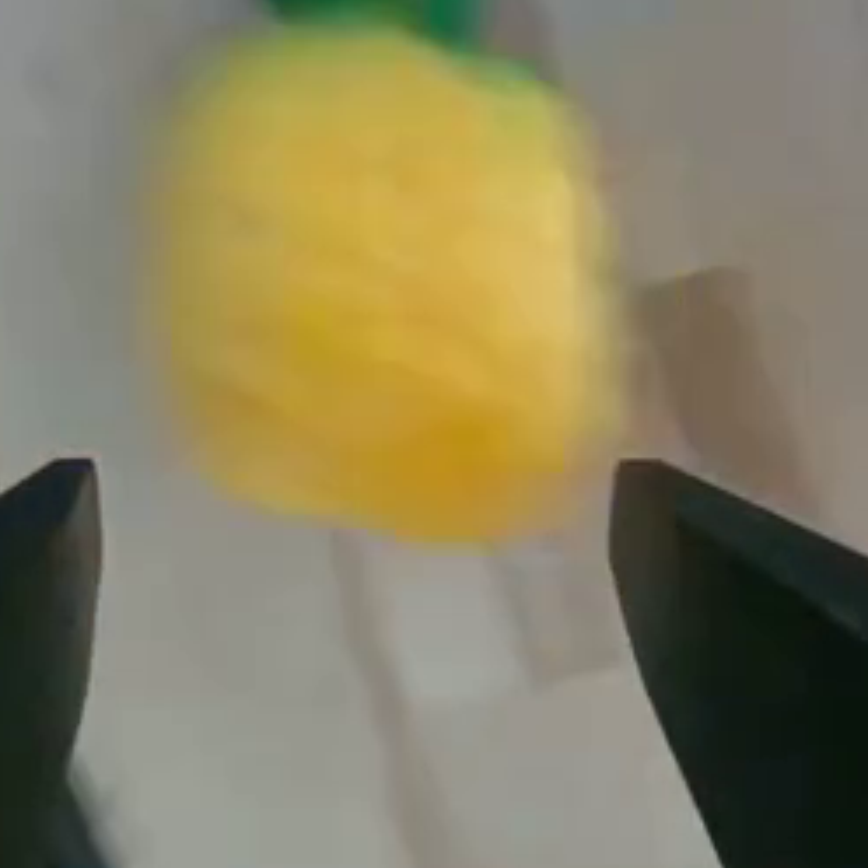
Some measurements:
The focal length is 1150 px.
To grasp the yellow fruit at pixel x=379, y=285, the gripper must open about 4.8 cm.
